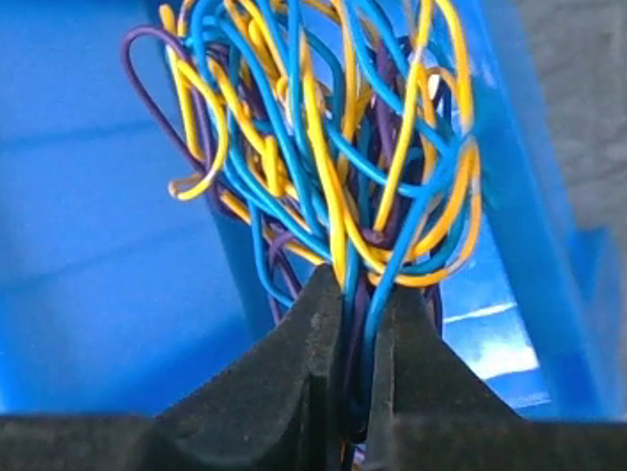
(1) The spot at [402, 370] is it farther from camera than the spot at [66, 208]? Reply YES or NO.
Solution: NO
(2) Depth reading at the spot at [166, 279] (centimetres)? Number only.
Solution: 24.8
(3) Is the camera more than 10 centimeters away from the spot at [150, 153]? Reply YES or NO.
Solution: YES
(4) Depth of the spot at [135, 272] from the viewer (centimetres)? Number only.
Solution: 24.0
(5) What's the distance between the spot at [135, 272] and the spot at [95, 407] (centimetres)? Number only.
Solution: 4.2
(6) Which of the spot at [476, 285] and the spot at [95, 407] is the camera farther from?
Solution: spot at [476, 285]
